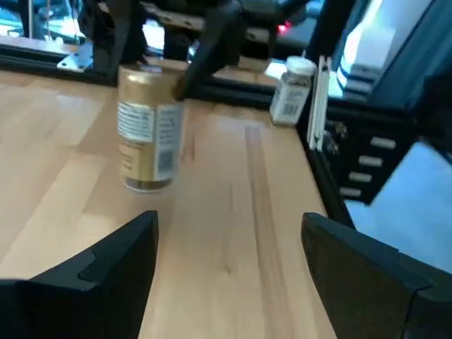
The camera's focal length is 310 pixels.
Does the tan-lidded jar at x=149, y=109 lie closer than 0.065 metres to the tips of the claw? nope
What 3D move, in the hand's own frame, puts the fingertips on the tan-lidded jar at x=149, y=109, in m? left 0.047 metres, then up 0.020 metres, then forward 0.146 metres
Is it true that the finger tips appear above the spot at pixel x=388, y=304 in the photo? yep
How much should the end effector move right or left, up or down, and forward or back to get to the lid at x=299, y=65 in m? right 0.151 metres, then up 0.051 metres, then forward 0.402 metres
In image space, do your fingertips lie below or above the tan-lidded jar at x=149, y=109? below
